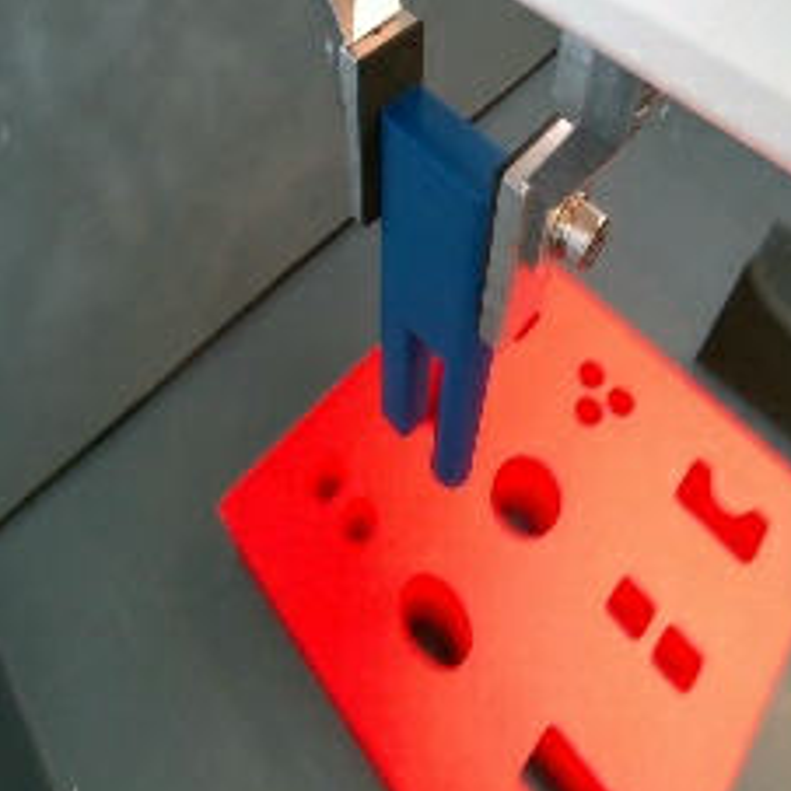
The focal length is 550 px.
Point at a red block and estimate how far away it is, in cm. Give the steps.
Location: (617, 596)
Edge pixels: (369, 753), (716, 407)
Apparent size = √((716 - 369)² + (753 - 407)²) = 490 px
True size ≈ 23.2 cm
Depth = focal length · true size / apparent size = 550 · 23.2 / 490 = 26.0 cm
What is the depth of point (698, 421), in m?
0.307
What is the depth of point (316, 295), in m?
0.410
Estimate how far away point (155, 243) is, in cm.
35.9
